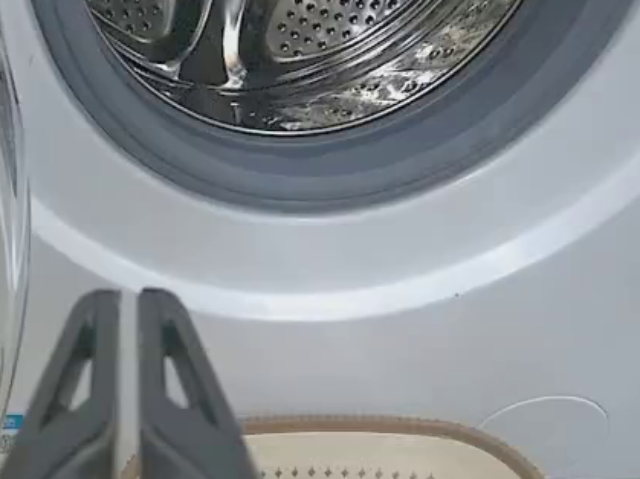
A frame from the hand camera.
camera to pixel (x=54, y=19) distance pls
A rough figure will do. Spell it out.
forty-one centimetres
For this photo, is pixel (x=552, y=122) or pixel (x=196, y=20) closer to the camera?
pixel (x=552, y=122)
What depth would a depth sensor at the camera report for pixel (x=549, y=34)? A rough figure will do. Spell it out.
forty-eight centimetres
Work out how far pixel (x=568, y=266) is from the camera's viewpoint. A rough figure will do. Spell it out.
fifty-five centimetres
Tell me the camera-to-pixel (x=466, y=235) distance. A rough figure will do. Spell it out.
fifty-four centimetres
